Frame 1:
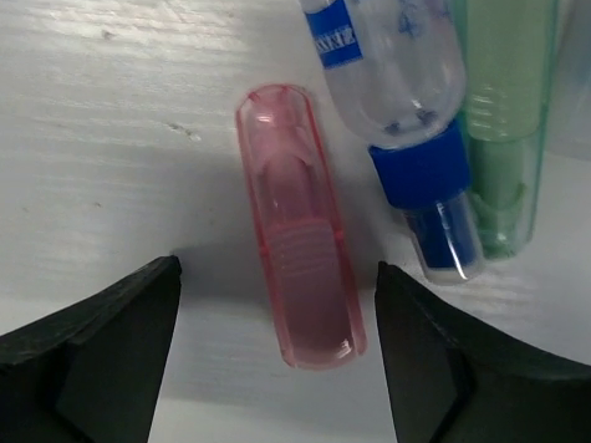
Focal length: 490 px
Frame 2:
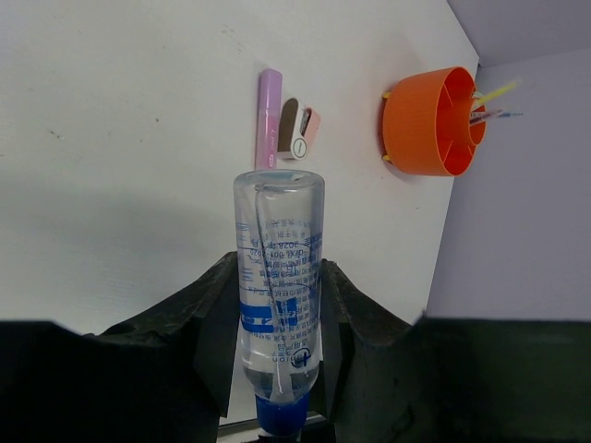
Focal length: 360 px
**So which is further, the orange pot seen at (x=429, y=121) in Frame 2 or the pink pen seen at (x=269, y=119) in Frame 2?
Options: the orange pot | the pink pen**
the orange pot

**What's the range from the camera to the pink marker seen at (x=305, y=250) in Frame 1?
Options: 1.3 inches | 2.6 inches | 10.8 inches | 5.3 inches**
5.3 inches

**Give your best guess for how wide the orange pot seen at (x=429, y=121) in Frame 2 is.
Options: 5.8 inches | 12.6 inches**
5.8 inches

